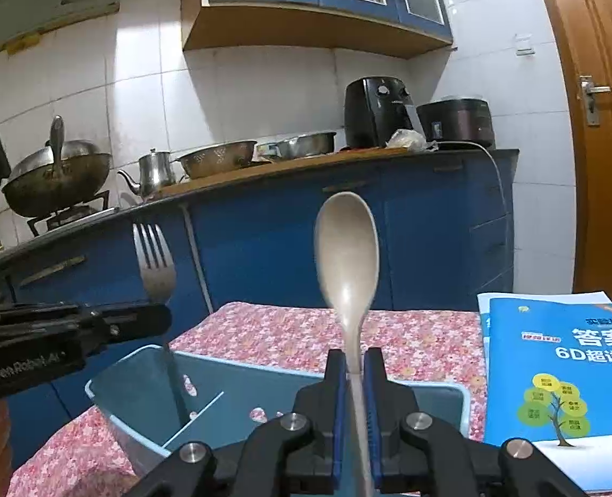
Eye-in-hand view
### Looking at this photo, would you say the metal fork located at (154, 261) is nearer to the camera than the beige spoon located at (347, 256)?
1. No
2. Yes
1.

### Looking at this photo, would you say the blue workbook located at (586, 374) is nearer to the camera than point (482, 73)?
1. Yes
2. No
1.

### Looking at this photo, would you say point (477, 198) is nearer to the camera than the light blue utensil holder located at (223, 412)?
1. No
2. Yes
1.

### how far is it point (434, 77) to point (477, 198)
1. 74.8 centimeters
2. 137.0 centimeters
1.

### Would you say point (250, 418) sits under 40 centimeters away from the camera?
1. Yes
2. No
1.

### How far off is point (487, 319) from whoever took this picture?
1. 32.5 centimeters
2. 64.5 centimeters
1.

